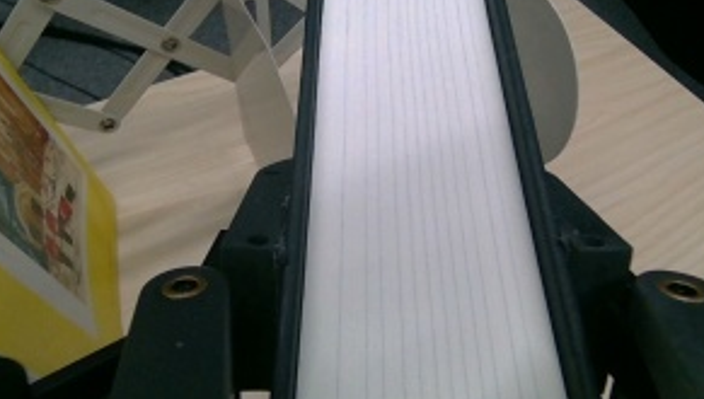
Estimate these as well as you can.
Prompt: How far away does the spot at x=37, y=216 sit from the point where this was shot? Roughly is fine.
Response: Estimated at 22 cm.

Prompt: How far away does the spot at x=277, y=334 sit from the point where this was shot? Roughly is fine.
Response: Estimated at 8 cm.

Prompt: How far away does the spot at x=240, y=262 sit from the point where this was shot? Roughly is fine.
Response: Estimated at 8 cm.

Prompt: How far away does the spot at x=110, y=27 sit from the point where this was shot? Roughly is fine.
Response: Estimated at 24 cm.

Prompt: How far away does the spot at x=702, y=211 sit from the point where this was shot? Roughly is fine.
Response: Estimated at 36 cm.

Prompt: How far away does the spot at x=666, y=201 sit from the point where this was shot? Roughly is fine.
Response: Estimated at 36 cm.

